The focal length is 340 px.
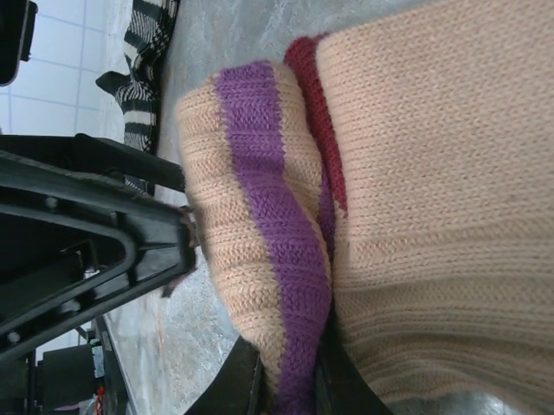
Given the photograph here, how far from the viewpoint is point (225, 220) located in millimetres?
84

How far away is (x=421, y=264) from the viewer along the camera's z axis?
0.249ft

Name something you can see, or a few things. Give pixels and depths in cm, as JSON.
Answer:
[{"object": "peach sock", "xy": [415, 173], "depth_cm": 7.7}]

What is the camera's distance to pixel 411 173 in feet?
0.255

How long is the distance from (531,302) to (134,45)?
30.6cm

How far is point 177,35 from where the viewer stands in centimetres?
23.2

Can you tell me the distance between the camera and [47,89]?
1.835ft

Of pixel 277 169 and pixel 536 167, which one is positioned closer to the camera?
pixel 536 167

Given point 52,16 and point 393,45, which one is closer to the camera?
point 393,45

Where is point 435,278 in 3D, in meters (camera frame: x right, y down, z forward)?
(0.034, 0.016, 0.074)

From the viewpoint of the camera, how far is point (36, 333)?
0.267 ft

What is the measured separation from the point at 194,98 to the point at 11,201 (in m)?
0.050

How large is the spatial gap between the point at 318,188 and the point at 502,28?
0.052 meters

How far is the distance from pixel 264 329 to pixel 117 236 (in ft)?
0.132

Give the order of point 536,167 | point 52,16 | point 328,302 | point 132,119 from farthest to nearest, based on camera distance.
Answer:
point 52,16 → point 132,119 → point 328,302 → point 536,167

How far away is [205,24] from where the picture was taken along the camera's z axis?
0.628 feet

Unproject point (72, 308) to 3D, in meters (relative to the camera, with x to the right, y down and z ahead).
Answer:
(-0.051, 0.024, 0.082)

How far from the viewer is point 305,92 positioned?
9.8 cm
